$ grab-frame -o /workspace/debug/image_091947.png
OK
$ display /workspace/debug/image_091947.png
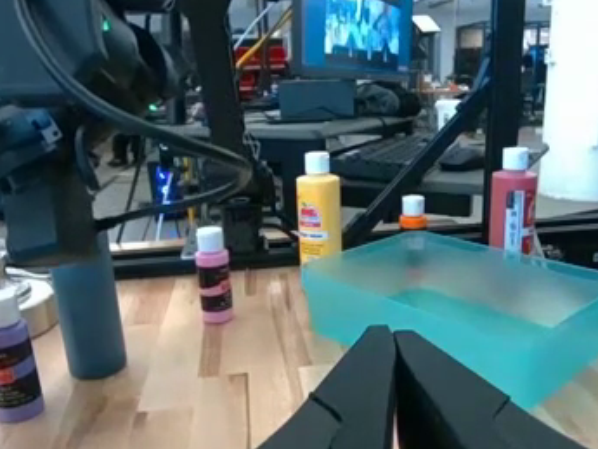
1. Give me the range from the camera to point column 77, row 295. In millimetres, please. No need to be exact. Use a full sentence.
Point column 77, row 295 has a depth from the camera of 485 mm.
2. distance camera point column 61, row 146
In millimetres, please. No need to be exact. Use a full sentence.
Relative to the camera, point column 61, row 146 sits at a depth of 338 mm.
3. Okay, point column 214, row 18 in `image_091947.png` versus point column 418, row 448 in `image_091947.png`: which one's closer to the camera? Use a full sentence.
Of point column 214, row 18 in `image_091947.png` and point column 418, row 448 in `image_091947.png`, nearest the camera position is point column 418, row 448 in `image_091947.png`.
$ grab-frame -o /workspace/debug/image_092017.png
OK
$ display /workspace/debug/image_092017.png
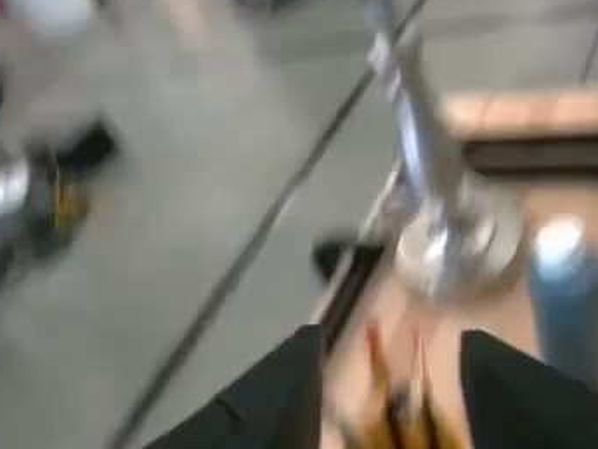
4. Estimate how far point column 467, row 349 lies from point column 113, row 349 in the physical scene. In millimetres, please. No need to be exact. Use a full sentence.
The distance of point column 113, row 349 from point column 467, row 349 is about 2118 mm.
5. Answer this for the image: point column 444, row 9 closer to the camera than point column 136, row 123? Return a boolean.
true
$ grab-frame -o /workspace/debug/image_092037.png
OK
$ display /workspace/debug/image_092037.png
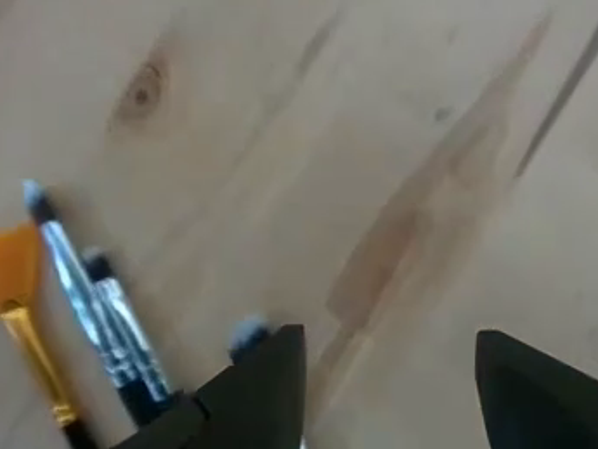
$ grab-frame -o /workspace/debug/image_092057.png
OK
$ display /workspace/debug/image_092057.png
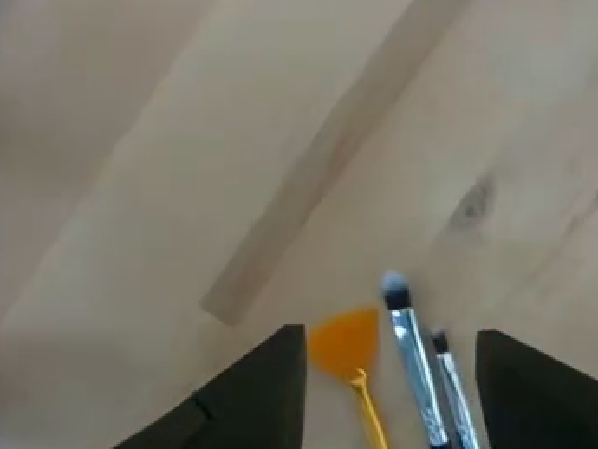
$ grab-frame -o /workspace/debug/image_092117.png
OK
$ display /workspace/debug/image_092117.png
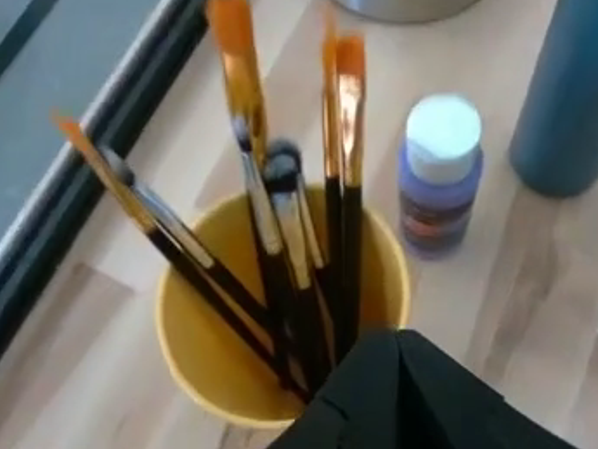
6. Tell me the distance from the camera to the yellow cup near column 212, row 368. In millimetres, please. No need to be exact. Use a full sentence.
The yellow cup near column 212, row 368 has a depth from the camera of 192 mm.
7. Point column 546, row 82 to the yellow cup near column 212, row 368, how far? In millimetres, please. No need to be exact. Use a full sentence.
As the crow flies, point column 546, row 82 to the yellow cup near column 212, row 368 is 171 mm.
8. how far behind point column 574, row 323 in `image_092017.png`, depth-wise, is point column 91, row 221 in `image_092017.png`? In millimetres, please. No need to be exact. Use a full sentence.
The depth offset of point column 91, row 221 in `image_092017.png` relative to point column 574, row 323 in `image_092017.png` is 2493 mm.
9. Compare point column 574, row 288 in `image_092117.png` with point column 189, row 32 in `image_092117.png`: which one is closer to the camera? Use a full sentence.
Comparing point column 574, row 288 in `image_092117.png` with point column 189, row 32 in `image_092117.png`, the nearer to the camera is point column 574, row 288 in `image_092117.png`.
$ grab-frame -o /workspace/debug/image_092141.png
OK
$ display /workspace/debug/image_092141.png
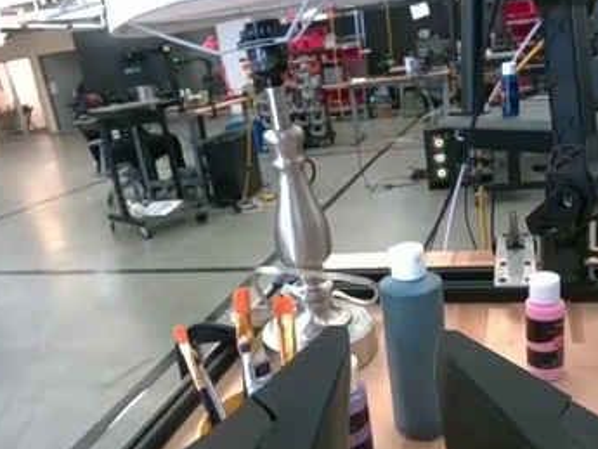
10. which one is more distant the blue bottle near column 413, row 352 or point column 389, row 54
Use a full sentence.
Comparing the blue bottle near column 413, row 352 with point column 389, row 54, the object at greater depth is point column 389, row 54.
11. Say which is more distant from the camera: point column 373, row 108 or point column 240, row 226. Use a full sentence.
Of point column 373, row 108 and point column 240, row 226, the one farther from the camera is point column 373, row 108.
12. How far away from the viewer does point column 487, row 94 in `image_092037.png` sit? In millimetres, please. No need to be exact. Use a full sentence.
The camera sees point column 487, row 94 in `image_092037.png` at a depth of 129 mm.
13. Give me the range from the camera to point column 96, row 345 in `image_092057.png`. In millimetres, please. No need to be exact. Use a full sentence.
As far as I can tell, point column 96, row 345 in `image_092057.png` is 166 mm from the camera.
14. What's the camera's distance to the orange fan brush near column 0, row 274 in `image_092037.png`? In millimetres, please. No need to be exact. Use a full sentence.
The z-distance from the camera to the orange fan brush near column 0, row 274 in `image_092037.png` is 136 mm.
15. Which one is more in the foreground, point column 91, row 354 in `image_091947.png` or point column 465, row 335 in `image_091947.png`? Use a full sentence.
When point column 91, row 354 in `image_091947.png` and point column 465, row 335 in `image_091947.png` are compared by distance to the camera, the closer is point column 465, row 335 in `image_091947.png`.
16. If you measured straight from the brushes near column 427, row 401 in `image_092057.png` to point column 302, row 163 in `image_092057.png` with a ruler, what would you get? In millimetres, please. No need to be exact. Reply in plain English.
Straight-line distance, the brushes near column 427, row 401 in `image_092057.png` to point column 302, row 163 in `image_092057.png`: 77 mm.
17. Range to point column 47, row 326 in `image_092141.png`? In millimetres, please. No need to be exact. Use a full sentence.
Point column 47, row 326 in `image_092141.png` has a depth from the camera of 2984 mm.
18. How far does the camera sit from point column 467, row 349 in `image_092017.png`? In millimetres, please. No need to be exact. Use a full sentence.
In camera coordinates, point column 467, row 349 in `image_092017.png` has a depth of 100 mm.
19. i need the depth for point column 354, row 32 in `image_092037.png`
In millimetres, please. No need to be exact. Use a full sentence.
The depth at point column 354, row 32 in `image_092037.png` is 130 mm.
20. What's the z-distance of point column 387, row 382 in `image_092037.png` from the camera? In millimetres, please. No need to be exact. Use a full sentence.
The depth at point column 387, row 382 in `image_092037.png` is 134 mm.
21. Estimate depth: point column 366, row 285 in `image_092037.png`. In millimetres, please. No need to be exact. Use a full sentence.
Point column 366, row 285 in `image_092037.png` lies at roughly 133 mm from the camera.
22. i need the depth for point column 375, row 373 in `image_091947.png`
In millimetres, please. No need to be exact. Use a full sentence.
The distance between the camera and point column 375, row 373 in `image_091947.png` comes out to 82 mm.
